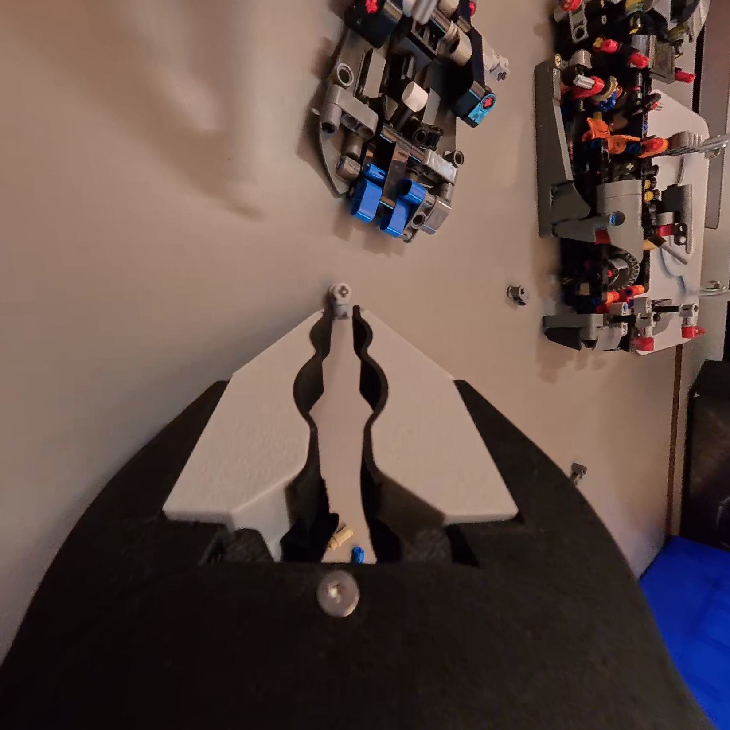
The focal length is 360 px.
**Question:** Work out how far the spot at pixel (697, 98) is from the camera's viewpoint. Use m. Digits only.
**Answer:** 0.371

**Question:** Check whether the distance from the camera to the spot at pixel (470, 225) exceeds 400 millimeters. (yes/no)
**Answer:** No.

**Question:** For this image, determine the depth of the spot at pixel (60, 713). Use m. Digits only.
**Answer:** 0.039

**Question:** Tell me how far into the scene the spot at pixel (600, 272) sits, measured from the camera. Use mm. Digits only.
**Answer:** 238

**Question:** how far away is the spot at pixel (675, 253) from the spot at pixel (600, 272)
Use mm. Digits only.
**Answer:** 57

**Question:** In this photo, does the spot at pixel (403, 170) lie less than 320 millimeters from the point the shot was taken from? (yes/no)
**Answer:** Yes.

